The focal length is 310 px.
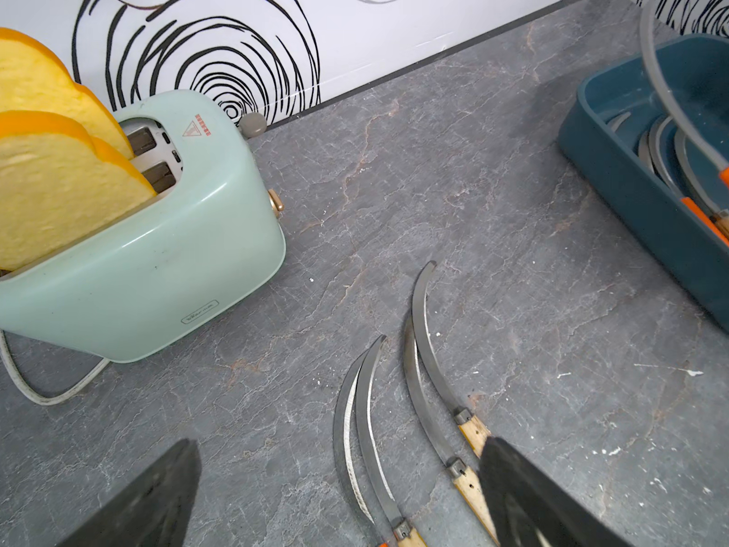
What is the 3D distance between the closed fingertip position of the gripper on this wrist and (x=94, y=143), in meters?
0.20

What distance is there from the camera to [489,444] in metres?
0.10

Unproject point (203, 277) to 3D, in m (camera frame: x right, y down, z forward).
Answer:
(-0.146, 0.003, 0.265)

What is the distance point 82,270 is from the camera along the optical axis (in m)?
0.19

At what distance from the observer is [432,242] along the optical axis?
393 mm

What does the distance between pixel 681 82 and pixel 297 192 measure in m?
0.56

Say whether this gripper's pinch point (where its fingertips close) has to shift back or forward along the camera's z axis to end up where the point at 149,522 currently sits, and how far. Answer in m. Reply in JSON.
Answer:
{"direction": "back", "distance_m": 0.030}

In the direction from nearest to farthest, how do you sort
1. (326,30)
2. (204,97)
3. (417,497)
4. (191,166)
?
(191,166), (204,97), (417,497), (326,30)

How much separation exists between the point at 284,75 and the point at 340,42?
0.10 m

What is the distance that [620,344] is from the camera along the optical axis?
0.36 metres

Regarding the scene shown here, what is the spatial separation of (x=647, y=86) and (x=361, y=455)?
2.008 ft

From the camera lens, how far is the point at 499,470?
8.8 centimetres

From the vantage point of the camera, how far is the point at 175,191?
0.696 ft

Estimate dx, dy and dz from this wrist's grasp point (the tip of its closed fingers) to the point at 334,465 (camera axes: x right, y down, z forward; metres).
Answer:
(-0.022, 0.124, 0.201)

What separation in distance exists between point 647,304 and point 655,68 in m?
0.31

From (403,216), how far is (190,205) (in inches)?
10.29

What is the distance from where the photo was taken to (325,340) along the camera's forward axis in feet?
1.12

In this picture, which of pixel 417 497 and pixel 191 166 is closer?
pixel 191 166

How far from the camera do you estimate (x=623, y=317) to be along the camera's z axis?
1.214 ft

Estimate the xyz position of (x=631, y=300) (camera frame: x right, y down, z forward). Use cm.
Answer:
(30.3, 2.9, 37.9)

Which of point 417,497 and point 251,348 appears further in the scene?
point 251,348

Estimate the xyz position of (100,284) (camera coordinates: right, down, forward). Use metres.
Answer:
(-0.189, 0.007, 0.203)

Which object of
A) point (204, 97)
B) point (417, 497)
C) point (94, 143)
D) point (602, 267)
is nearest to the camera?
point (94, 143)

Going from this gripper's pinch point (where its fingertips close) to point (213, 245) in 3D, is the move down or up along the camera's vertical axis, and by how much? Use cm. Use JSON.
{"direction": "up", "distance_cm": 7.3}

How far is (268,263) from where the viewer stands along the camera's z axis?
0.33 meters

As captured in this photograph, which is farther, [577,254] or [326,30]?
[326,30]

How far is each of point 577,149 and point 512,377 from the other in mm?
293
